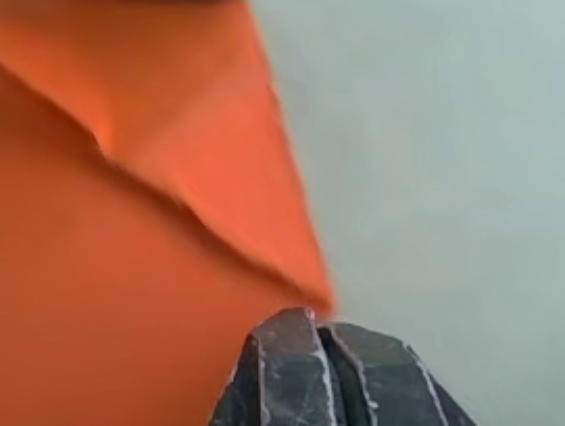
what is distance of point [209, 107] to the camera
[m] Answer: around 0.124 m
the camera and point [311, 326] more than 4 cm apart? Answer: yes
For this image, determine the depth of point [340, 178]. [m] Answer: around 0.124 m
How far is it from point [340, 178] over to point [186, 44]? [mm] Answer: around 33 mm
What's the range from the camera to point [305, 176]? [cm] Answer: around 12.4 cm
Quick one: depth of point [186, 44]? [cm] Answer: around 13.0 cm
